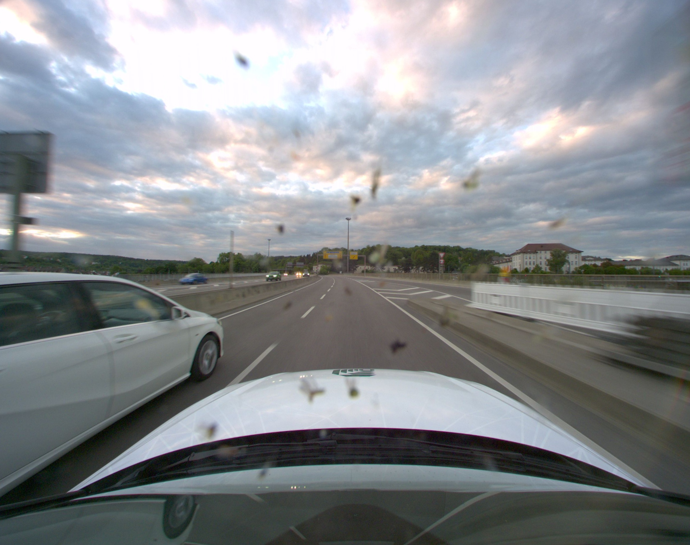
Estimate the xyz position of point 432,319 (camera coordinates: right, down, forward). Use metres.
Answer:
(2.59, 1.48, 8.07)

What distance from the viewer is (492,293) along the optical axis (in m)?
8.73

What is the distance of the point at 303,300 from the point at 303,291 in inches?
264

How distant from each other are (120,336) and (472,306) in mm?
9246

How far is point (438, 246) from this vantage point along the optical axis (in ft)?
103

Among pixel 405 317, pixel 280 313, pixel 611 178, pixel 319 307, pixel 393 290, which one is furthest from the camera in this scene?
pixel 393 290

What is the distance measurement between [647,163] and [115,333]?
5264mm

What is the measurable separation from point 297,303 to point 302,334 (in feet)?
22.2

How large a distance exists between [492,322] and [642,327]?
3.18 metres

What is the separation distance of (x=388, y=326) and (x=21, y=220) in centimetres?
1763

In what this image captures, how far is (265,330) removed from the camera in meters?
6.96

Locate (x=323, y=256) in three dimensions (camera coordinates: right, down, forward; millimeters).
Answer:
(-7909, -4107, 76620)

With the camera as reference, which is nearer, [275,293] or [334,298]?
[334,298]

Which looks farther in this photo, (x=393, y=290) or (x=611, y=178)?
(x=393, y=290)

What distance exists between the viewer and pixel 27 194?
40.9 ft

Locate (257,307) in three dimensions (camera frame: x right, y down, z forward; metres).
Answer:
(-4.25, 1.64, 11.82)

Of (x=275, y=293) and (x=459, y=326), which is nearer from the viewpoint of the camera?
(x=459, y=326)

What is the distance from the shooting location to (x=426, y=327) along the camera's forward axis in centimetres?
706

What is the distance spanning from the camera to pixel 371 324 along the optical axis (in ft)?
24.6

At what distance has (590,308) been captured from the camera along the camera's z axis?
19.5 feet

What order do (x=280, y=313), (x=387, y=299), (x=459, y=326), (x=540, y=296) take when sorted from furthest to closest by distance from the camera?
(x=387, y=299)
(x=280, y=313)
(x=540, y=296)
(x=459, y=326)

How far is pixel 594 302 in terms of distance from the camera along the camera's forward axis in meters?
5.87

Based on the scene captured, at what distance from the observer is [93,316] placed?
2266 millimetres
